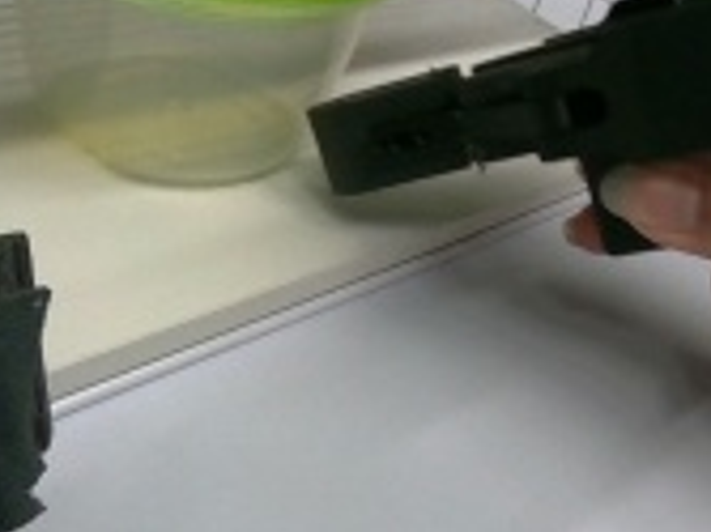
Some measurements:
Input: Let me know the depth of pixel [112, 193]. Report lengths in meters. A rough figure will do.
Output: 0.24 meters
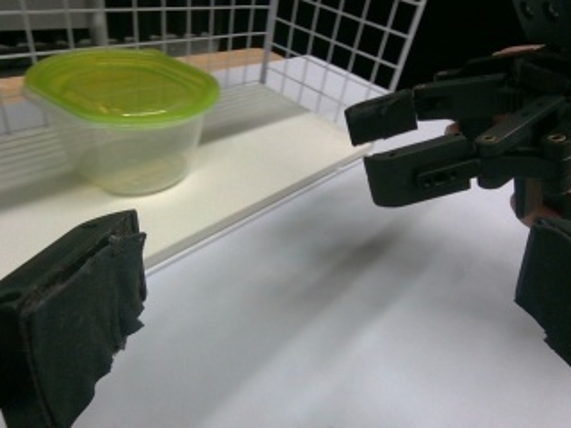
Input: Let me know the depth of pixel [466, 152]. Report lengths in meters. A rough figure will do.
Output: 0.15 meters
